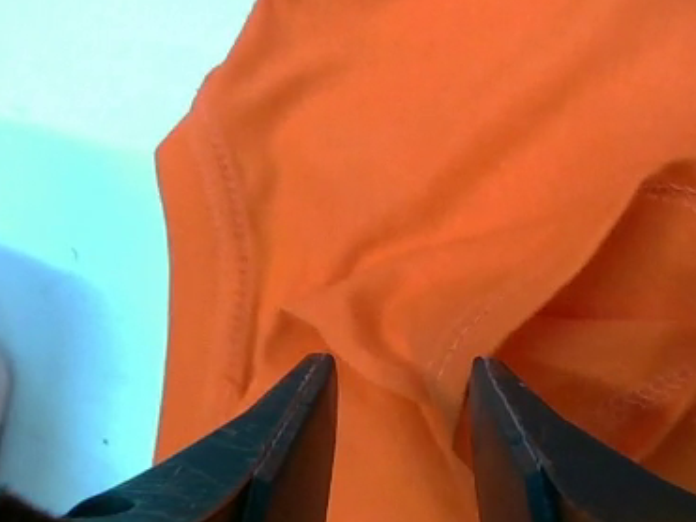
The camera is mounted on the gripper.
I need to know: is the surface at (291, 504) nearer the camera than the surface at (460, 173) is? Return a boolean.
True
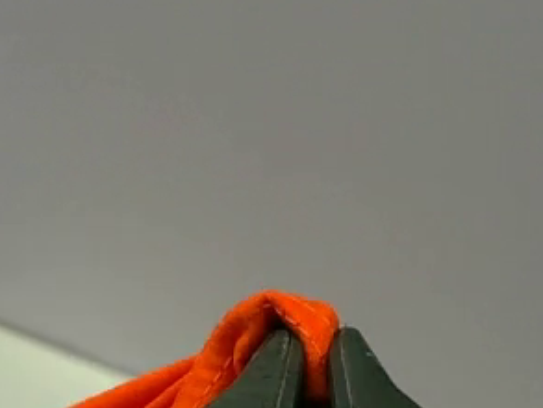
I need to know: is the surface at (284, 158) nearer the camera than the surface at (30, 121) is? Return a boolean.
True
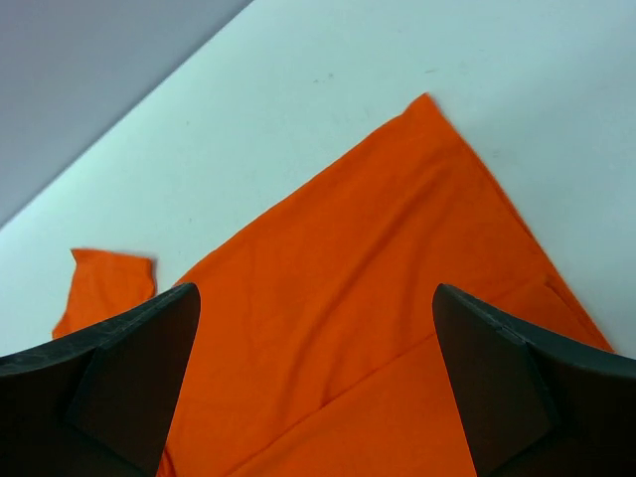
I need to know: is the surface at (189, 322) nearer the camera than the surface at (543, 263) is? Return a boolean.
True
